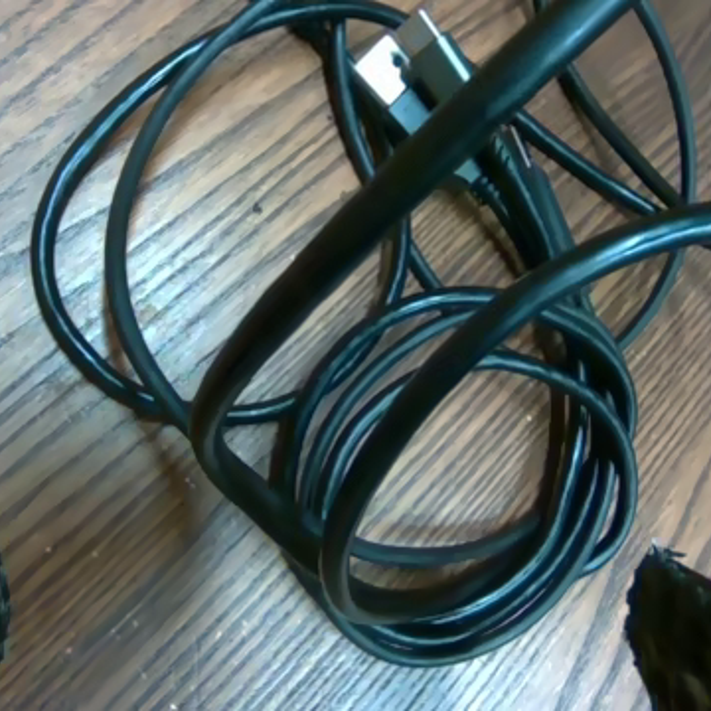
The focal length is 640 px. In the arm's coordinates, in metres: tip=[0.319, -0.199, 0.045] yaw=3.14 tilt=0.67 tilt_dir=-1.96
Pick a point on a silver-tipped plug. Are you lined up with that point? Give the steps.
Silver-tipped plug: at (390, 70)
Spot straight below the gripper: (313, 578)
Error right in the image ≈ 0.028 m
Error up in the image ≈ 0.113 m
Image right, in the arm's axes = (cos(yaw), sin(yaw)) = (cos(3.14), sin(3.14)) = (-1.000, 0.002)
Image up, in the arm's axes = (-sin(yaw), cos(yaw)) = (-0.002, -1.000)
Move = error right × image right + error up × image up = 0.028 × (-1.000, 0.002) + 0.113 × (-0.002, -1.000) = (-0.028, -0.113) m
Target = tip + move = (0.319, -0.199) + (-0.028, -0.113) = (0.291, -0.312) m
Length of the move = √((-0.028)² + (-0.113)²) = 0.116 m
Lined up (within 0.02 m)? 0.116 ≥ 0.02, so no
